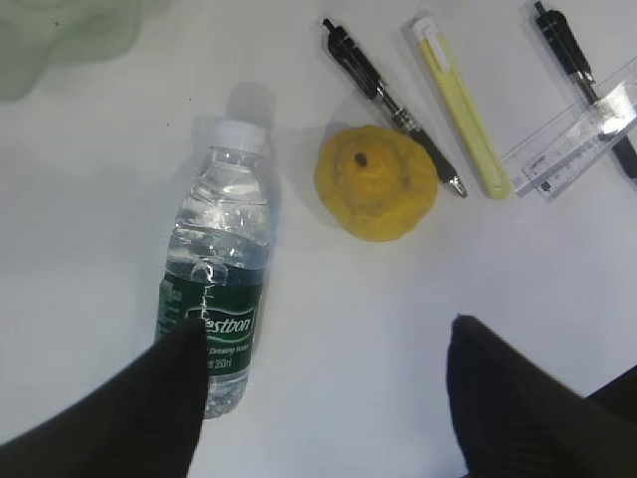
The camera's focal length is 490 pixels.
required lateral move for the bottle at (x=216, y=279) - left
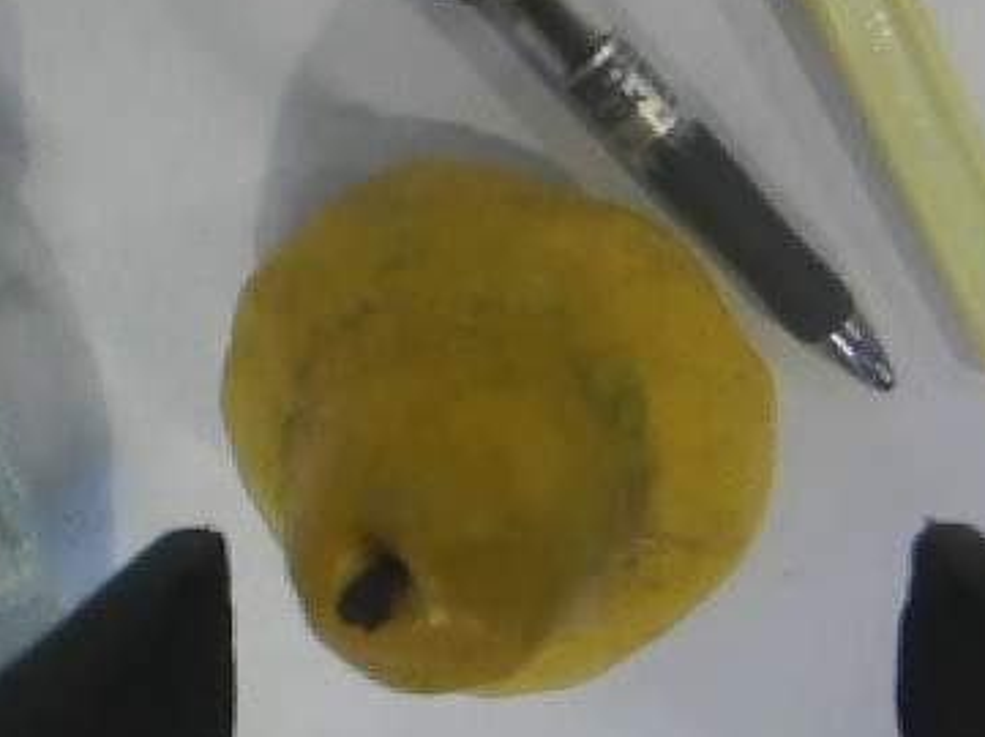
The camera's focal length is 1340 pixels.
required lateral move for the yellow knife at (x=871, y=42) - right
